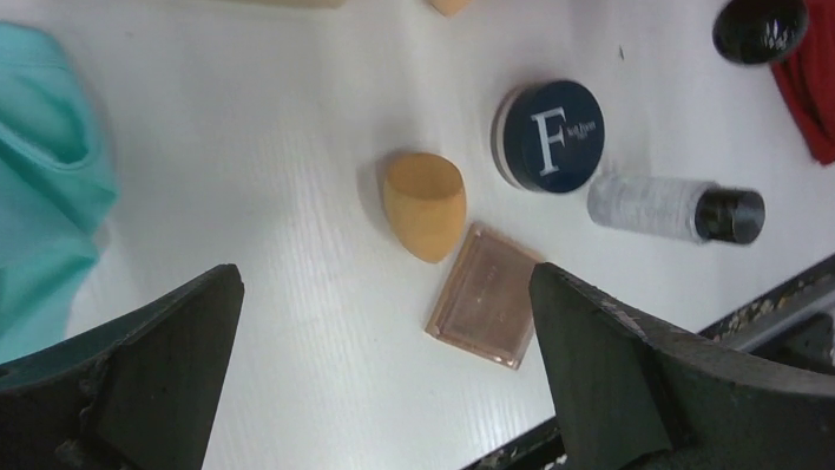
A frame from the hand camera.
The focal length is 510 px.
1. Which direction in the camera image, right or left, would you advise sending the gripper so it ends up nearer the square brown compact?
Right
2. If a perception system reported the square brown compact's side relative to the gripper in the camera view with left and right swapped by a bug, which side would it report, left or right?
Left
